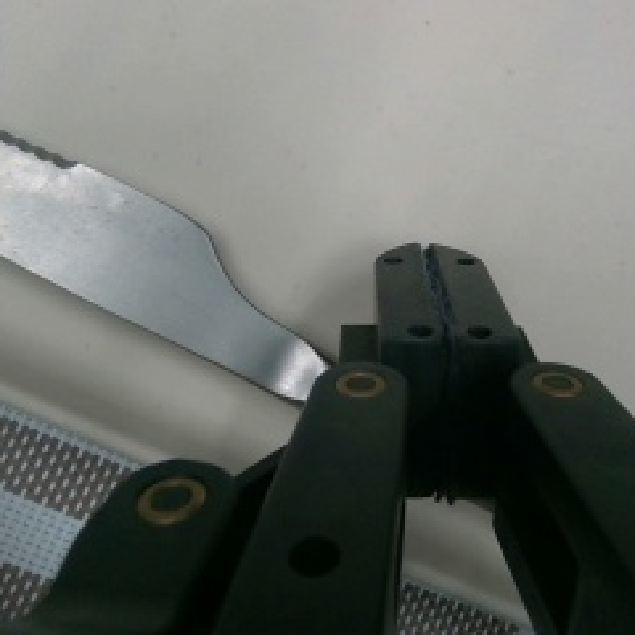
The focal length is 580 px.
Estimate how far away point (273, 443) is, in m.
0.103
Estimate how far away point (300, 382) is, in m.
0.104
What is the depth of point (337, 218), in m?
0.108
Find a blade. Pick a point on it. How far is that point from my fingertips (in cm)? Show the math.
Where the fingertips would meet: at (409, 293), depth ~ 10.8 cm
Blade: at (59, 223), depth ~ 9.9 cm
Ahead = object depth - fingertip depth = 9.9 - 10.8 = -0.9 cm
Right of the fingertips ~ -6.1 cm
Down from the fingertips ~ -1.2 cm
Distance = sqrt(ahead**2 + right**2 + down**2) = sqrt((-0.9)**2 + (-6.1)**2 + (-1.2)**2) = 6.3 cm
